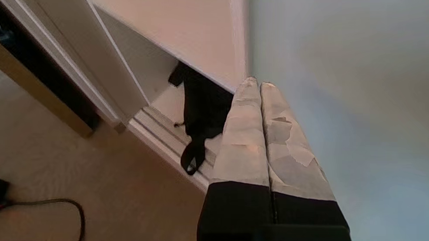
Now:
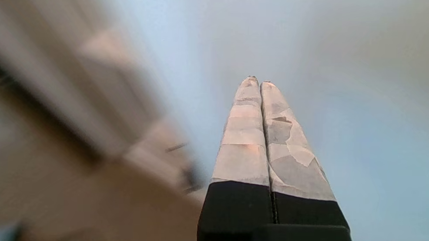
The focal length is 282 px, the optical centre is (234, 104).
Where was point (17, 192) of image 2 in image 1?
out of view
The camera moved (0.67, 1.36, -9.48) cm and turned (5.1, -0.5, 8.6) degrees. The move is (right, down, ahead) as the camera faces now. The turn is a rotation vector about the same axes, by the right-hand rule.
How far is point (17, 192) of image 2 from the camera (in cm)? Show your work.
In image 1: out of view, so can't triangulate
Estimated depth ≈ 116.5 cm
